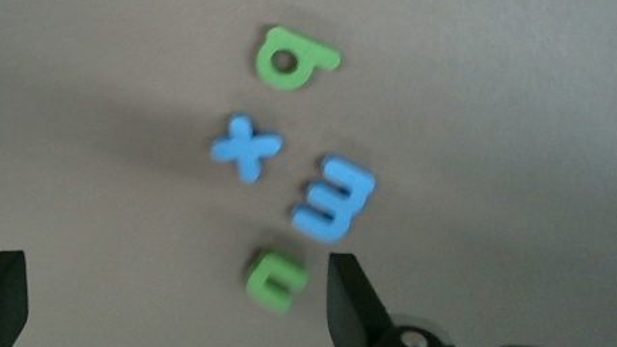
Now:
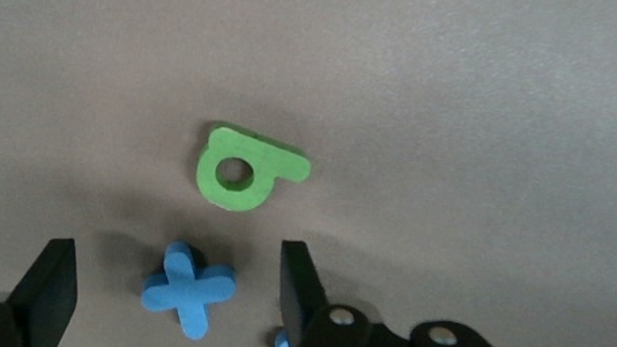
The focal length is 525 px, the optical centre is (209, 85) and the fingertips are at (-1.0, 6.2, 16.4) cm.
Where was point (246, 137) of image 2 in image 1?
[293, 35]
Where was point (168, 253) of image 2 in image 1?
[231, 120]
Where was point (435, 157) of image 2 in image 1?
[434, 56]
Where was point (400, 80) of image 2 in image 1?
out of view
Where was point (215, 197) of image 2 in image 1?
[268, 80]
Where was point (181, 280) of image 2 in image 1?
[240, 139]
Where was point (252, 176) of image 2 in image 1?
[297, 64]
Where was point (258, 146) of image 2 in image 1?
[302, 42]
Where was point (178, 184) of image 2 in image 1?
[241, 69]
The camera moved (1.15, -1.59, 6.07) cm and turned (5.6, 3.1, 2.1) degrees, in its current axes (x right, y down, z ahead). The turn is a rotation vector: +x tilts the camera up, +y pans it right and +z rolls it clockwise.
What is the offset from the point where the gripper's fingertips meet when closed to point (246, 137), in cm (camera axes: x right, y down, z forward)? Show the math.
Match in image 1: (293, 35)
Lens distortion: small
Corrected for the turn = (293, 35) rotated by (-5.6, -3.1, -2.1) degrees = (263, 84)
Parallax in y = 84 - 137 = -53 px
Pixels from centre = 84 - 85 = -1 px
Depth = (focal length * move down - pixels from centre * move ahead) / parallax = (525 * (-1.59) - (-1) * 6.07) / (-53) = (-834.75 - (-6.07)) / (-53) = -828.68 / (-53) = 15.6 cm
Right of the camera = (x - centre x) * depth / focal length = (246 - 209) * 15.6 / 525 = 1.1 cm
Down from the camera = (y - centre y) * depth / focal length = (137 - 85) * 15.6 / 525 = 1.5 cm
From the fingertips = (right, down, depth) - fingertips = (1.1, 1.5, 15.6) - (-1.0, 6.2, 16.4) = (2.1, -4.7, -0.8) cm
Between the fingers? no
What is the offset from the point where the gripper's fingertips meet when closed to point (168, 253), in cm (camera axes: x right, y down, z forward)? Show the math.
Match in image 1: (231, 120)
Lens distortion: small
Corrected for the turn = (231, 120) rotated by (-5.6, -3.1, -2.1) degrees = (205, 172)
Parallax in y = 172 - 253 = -81 px
Pixels from centre = 172 - 85 = 87 px
Depth = (focal length * move down - pixels from centre * move ahead) / parallax = (525 * (-1.59) - 87 * 6.07) / (-81) = (-834.75 - 528.09) / (-81) = -1362.84 / (-81) = 16.8 cm
Right of the camera = (x - centre x) * depth / focal length = (168 - 209) * 16.8 / 525 = -1.3 cm
Down from the camera = (y - centre y) * depth / focal length = (253 - 85) * 16.8 / 525 = 5.4 cm
From the fingertips = (right, down, depth) - fingertips = (-1.3, 5.4, 16.8) - (-1.0, 6.2, 16.4) = (-0.3, -0.8, 0.4) cm
Between the fingers? yes
